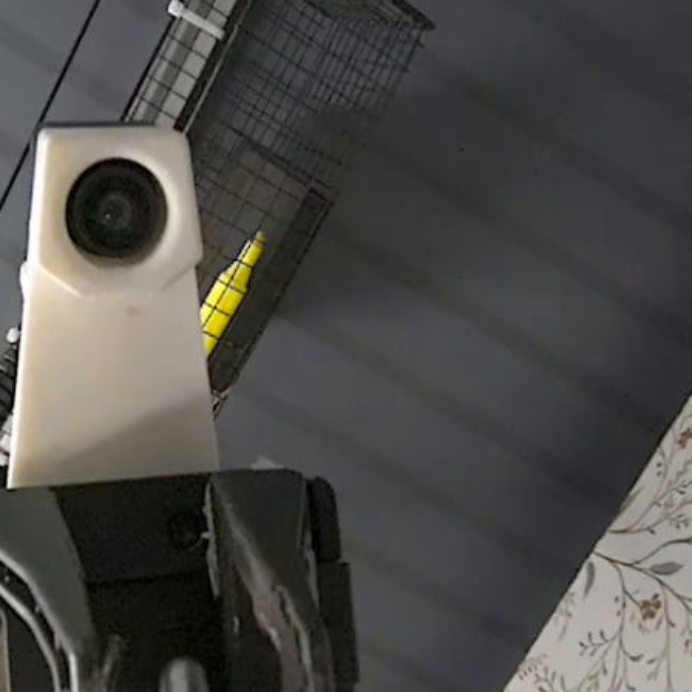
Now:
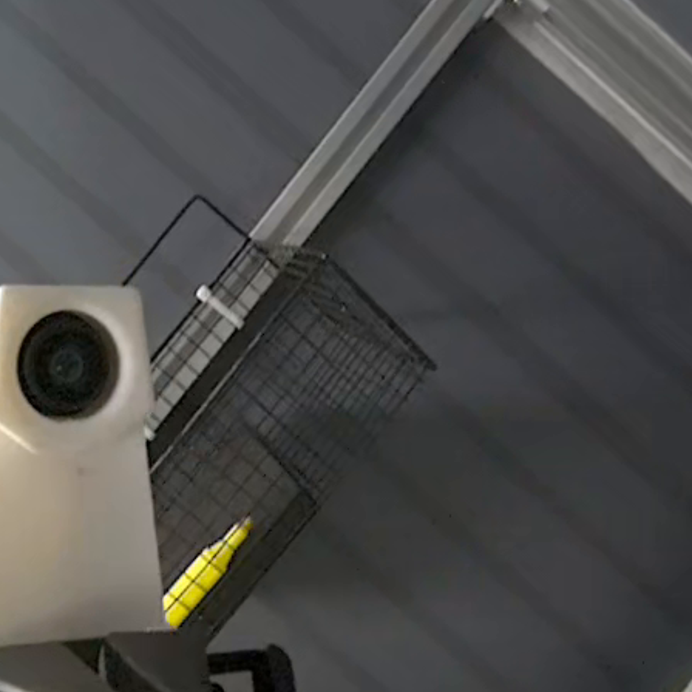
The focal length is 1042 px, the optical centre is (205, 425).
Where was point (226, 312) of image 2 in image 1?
[203, 24]
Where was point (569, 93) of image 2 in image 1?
out of view
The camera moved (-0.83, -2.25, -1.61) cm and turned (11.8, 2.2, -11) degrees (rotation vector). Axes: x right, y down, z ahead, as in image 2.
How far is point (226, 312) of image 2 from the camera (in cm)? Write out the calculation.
Same point in image 1: (203, 24)
Lens distortion: small, but non-square pixels can throw off triangulation
Depth by eye ~ 67.1 cm
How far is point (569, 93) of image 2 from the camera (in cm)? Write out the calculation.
Same point in image 1: out of view, so can't triangulate
Depth by eye ~ 69.3 cm
